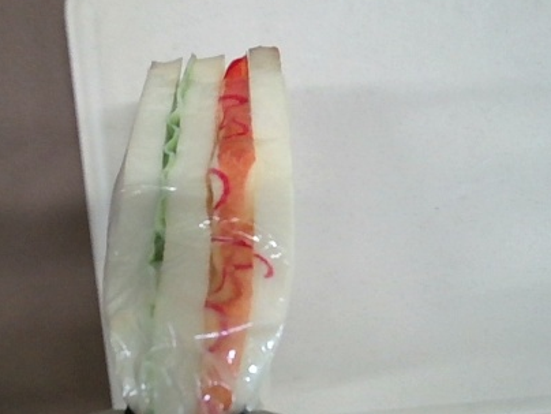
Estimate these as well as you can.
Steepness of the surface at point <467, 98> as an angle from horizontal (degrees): 0°
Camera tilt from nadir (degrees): 10°
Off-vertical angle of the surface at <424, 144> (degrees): 90°
